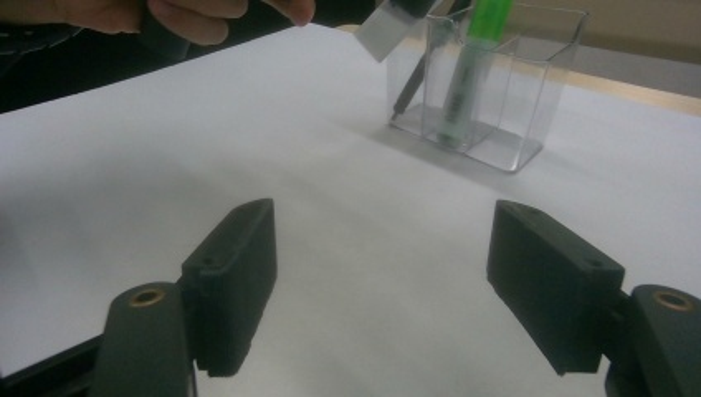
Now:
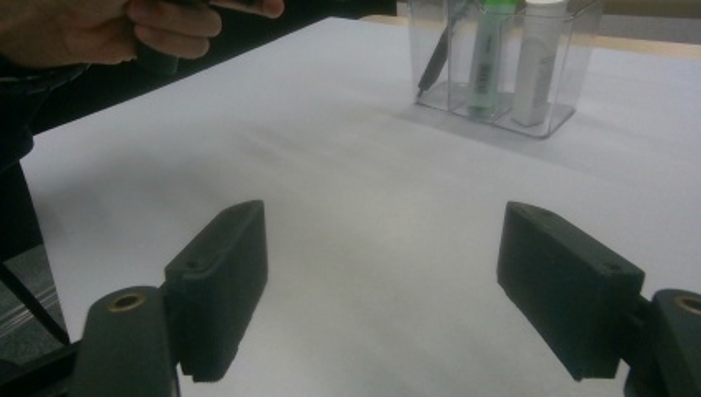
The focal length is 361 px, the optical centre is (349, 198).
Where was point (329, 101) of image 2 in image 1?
[301, 114]
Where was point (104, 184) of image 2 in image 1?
[47, 185]
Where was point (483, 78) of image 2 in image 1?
[457, 108]
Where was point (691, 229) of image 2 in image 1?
[644, 278]
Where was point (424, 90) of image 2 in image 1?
[398, 113]
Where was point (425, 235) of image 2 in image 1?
[390, 269]
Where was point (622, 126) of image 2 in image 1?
[586, 166]
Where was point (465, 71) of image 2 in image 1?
[440, 97]
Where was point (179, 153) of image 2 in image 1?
[135, 156]
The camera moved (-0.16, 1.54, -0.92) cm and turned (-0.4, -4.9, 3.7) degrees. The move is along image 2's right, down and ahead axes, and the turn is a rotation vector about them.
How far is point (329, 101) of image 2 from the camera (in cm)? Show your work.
Same point in image 1: (301, 114)
Lens distortion: small
Corrected for the turn = (301, 114) rotated by (0.4, 4.9, -3.7) degrees = (327, 114)
Parallax in y = 114 - 101 = 13 px
Pixels from centre = 114 - 198 = -84 px
Depth = (focal length * move down - pixels from centre * move ahead) / parallax = (361 * 1.54 - (-84) * (-0.92)) / 13 = (555.94 - 77.28) / 13 = 478.66 / 13 = 36.8 cm
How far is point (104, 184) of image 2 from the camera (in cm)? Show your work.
Same point in image 1: (47, 185)
Lens distortion: small
Corrected for the turn = (47, 185) rotated by (0.4, 4.9, -3.7) degrees = (96, 201)
Parallax in y = 201 - 184 = 17 px
Pixels from centre = 201 - 198 = 3 px
Depth = (focal length * move down - pixels from centre * move ahead) / parallax = (361 * 1.54 - 3 * (-0.92)) / 17 = (555.94 - (-2.76)) / 17 = 558.7 / 17 = 32.9 cm
